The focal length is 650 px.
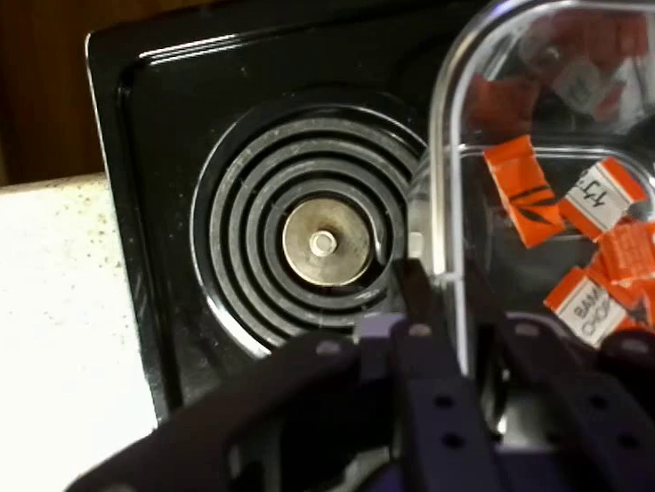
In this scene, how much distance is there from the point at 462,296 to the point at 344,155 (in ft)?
0.775

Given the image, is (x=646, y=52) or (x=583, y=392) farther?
(x=646, y=52)

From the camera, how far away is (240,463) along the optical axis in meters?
0.094

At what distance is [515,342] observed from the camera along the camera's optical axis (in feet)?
0.419

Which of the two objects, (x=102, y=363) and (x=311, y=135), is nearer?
(x=311, y=135)

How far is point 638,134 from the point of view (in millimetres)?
236

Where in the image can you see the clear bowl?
[448,191]

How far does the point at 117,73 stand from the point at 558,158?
287mm

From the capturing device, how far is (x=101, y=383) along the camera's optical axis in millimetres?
522

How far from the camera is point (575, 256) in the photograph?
236mm

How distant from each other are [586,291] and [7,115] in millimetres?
1612

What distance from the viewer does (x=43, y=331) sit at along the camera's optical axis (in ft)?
1.746

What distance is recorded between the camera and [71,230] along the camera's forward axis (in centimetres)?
50.9

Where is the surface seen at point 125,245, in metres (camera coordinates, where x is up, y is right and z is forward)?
(0.000, -0.134, 0.430)

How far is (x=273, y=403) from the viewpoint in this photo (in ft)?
0.345

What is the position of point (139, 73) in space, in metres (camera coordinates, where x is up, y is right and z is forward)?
(0.110, -0.120, 0.414)

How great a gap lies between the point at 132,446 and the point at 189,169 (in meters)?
0.337

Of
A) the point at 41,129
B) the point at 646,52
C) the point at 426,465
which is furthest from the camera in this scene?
the point at 41,129
